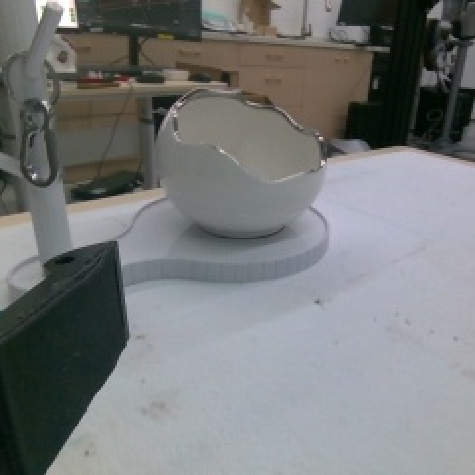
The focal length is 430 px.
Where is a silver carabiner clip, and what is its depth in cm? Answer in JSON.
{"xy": [38, 109], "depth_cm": 23.1}
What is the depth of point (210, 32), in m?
2.63
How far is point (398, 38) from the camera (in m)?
2.46
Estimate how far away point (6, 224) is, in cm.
37.5
